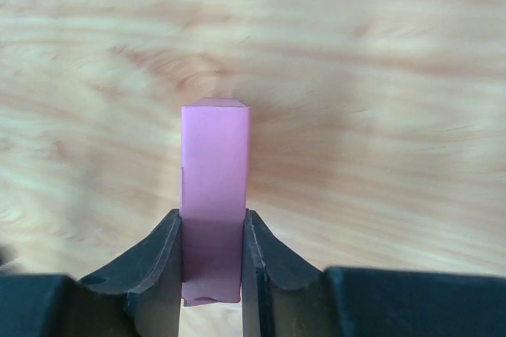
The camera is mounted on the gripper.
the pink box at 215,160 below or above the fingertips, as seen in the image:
above
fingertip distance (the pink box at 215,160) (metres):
0.04
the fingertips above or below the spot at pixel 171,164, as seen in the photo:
below
